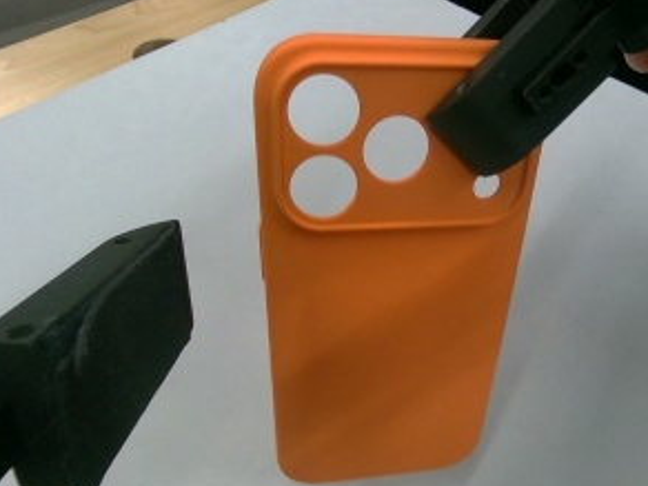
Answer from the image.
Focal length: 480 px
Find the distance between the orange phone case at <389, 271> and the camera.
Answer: 13.3cm.
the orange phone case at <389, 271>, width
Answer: 7.2cm.
